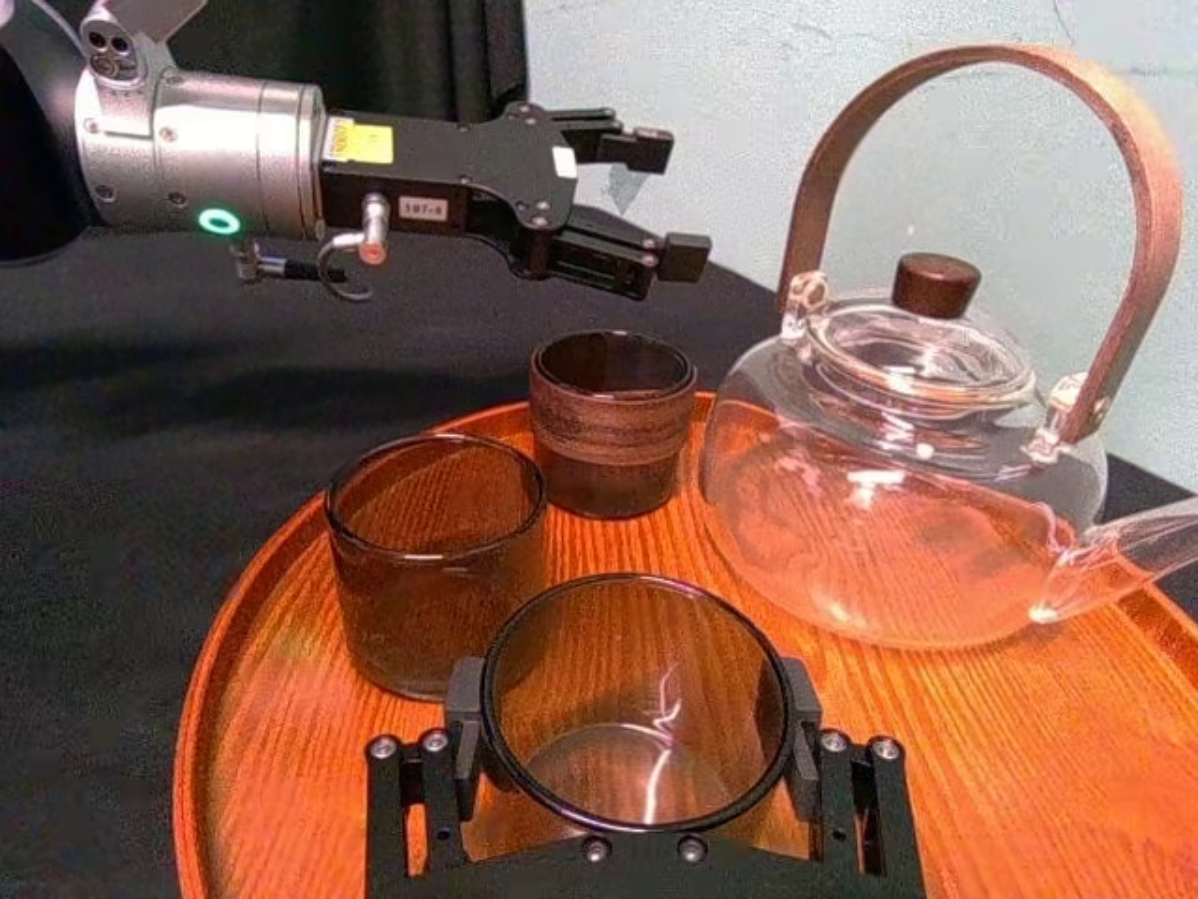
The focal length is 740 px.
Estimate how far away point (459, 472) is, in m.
0.261
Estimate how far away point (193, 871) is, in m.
0.163
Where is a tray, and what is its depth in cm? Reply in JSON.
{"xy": [1049, 751], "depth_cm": 22.9}
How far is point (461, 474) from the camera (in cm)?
26.2
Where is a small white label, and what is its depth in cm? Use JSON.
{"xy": [416, 210], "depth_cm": 29.2}
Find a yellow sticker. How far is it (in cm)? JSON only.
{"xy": [365, 141], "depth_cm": 28.7}
